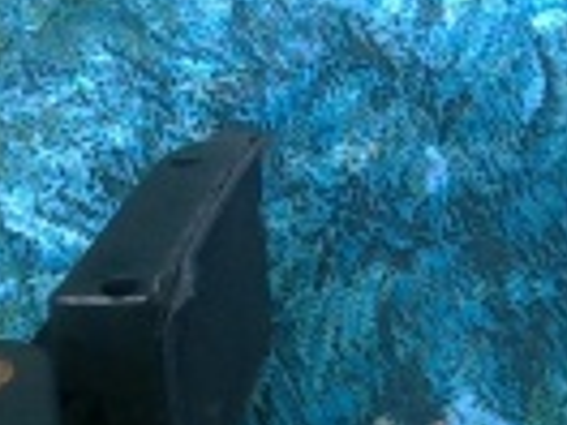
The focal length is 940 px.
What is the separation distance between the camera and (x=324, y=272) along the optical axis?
99 millimetres

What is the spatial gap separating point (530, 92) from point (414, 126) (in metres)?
0.014

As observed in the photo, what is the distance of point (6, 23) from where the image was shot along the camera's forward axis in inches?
4.57

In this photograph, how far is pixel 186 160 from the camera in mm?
91

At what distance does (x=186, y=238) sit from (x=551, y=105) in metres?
0.047

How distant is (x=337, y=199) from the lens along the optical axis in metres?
0.103

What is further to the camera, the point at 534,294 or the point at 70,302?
the point at 534,294

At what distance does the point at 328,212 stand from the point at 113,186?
2.3 cm

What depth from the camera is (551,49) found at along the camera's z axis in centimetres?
10.4

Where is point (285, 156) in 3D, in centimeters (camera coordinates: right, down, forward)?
(0.1, -0.6, 10.3)

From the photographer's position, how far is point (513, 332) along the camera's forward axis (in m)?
0.092

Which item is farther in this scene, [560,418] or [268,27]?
[268,27]

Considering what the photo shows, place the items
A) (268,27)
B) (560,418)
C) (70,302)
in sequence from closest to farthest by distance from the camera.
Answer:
(70,302)
(560,418)
(268,27)

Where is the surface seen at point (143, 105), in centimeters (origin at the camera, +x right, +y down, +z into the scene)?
(-1.5, -1.2, 10.7)

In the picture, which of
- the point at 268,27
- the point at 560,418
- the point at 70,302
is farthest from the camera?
the point at 268,27

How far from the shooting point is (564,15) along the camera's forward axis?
10.6 centimetres

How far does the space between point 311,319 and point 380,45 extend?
34mm

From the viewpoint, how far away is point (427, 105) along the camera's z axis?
0.105 meters

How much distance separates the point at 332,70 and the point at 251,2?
0.015 meters

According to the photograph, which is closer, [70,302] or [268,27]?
[70,302]

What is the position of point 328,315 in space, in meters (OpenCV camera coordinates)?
(0.005, 0.010, 0.096)

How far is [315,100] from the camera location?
0.345ft
